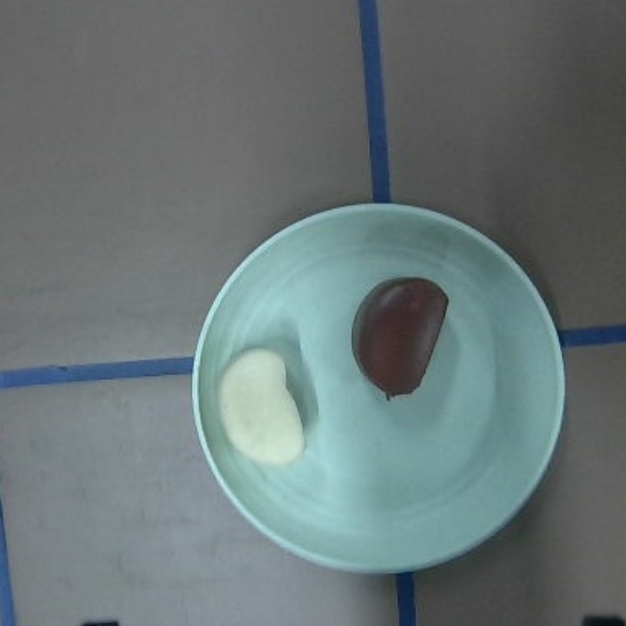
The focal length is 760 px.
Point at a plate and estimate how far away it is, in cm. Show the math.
Pixel: (401, 482)
Edge pixels: (248, 257), (508, 518)
Size in the image = sqrt((508 - 248)**2 + (518 - 257)**2) = 368 px
Actual size ~ 20.1 cm
Depth = focal length * actual size / size in the image = 760 * 20.1 / 368 = 41.5 cm
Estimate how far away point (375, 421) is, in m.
0.437
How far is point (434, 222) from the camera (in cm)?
40.2
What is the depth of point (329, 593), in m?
0.453
